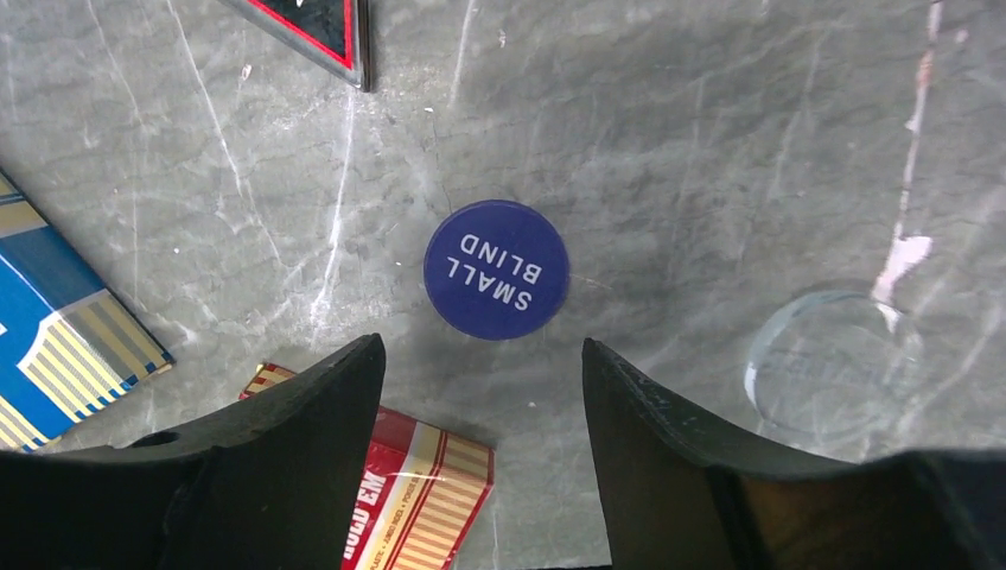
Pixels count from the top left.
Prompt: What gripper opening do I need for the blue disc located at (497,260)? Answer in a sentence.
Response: My estimate is 0.048 m.

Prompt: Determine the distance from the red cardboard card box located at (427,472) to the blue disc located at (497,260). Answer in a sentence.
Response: It comes to 0.076 m.

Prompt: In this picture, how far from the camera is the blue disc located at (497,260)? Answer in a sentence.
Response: The depth is 0.168 m.

